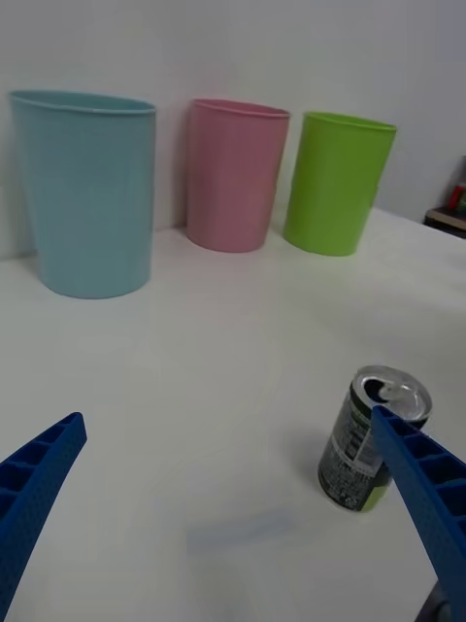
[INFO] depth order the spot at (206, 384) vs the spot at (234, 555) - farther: The spot at (206, 384).
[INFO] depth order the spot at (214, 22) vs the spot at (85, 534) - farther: The spot at (214, 22).
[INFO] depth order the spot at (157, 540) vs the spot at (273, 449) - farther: The spot at (273, 449).
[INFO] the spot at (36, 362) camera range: 0.385 metres.
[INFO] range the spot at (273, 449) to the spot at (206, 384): 0.096 metres.
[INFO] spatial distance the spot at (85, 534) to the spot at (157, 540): 0.048 metres.
